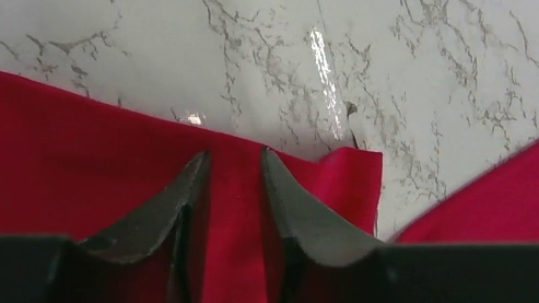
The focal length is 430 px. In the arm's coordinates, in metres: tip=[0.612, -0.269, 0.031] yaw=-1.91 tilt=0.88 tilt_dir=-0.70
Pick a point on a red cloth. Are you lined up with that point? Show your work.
Red cloth: pixel (60, 161)
Spot straight below the gripper: (226, 155)
Gap right in the image ≈ -0.055 m
Gap up in the image ≈ 0.002 m
Image right, in the arm's axes = (cos(yaw), sin(yaw)) = (cos(-1.91), sin(-1.91)) = (-0.333, -0.943)
Image up, in the arm's axes = (-sin(yaw), cos(yaw)) = (0.943, -0.333)
Move = gap right · image right + gap up · image up = -0.055 · (-0.333, -0.943) + 0.002 · (0.943, -0.333) = (0.020, 0.051) m
New position = tip + move = (0.612, -0.269) + (0.020, 0.051) = (0.632, -0.218) m
Distance to move = √(0.020² + 0.051²) = 0.055 m
Lined up (within 0.02 m)? 0.055 ≥ 0.02, so no
